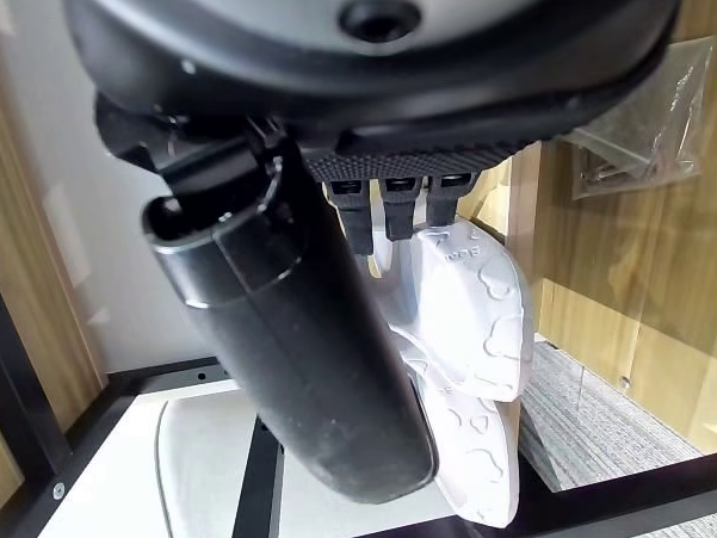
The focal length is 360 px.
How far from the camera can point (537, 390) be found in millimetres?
659

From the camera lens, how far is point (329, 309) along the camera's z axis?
63mm

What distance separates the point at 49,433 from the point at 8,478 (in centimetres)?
3.8

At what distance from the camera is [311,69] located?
0.045 m

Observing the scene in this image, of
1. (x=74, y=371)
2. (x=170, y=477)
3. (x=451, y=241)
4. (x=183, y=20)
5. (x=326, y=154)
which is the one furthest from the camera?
(x=170, y=477)

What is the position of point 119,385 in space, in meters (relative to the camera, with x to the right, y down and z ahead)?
(-0.296, 0.145, 0.439)

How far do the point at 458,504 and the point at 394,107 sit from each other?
214 mm

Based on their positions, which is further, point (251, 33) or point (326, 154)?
point (326, 154)

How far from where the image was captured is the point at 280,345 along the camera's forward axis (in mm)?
62

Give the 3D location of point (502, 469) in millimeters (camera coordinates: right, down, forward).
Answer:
(68, 94, 165)

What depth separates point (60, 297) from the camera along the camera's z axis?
0.383m

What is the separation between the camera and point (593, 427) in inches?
20.90

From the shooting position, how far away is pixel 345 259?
6.6 cm

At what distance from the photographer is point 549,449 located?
25.29 inches

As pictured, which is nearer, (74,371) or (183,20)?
(183,20)

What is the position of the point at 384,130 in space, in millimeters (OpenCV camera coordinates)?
(4, -21, 55)

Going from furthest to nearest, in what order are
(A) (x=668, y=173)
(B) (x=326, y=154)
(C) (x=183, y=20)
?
(A) (x=668, y=173), (B) (x=326, y=154), (C) (x=183, y=20)

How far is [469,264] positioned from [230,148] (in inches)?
4.81

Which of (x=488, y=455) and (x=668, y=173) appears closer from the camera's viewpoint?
(x=488, y=455)

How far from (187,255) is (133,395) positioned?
0.494 m

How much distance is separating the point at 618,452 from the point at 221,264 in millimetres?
636

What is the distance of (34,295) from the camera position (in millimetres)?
340

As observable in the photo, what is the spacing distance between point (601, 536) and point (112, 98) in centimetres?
27.7
